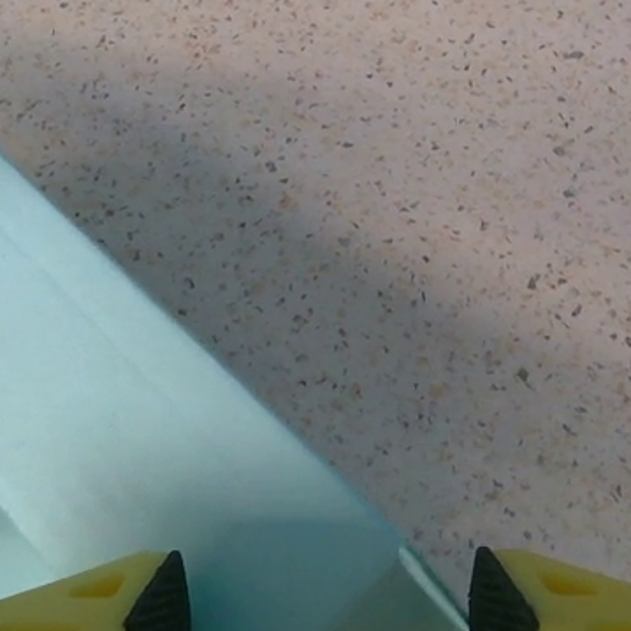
Taken left-right from the claw, the paper box at <65, 435> is located 0.041 m left.
The approach depth from the fingertips to the paper box at <65, 435> is about 0.021 m.
Pointing the TCP at the paper box at <65, 435> means moving it in the image up.
